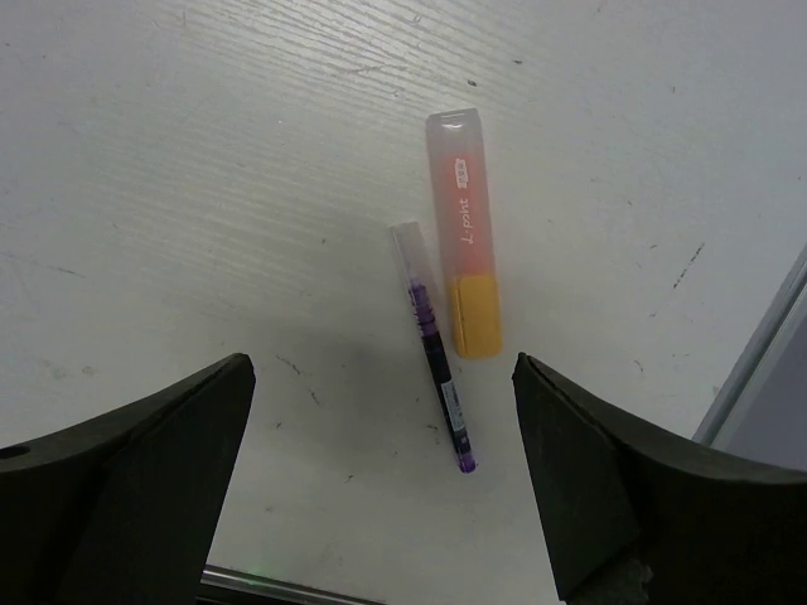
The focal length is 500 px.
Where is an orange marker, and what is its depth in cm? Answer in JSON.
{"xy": [452, 131], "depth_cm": 21.9}
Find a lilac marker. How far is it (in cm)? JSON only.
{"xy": [407, 236], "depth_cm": 23.8}
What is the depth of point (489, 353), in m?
0.244
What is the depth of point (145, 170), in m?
0.222
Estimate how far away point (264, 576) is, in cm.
30.1
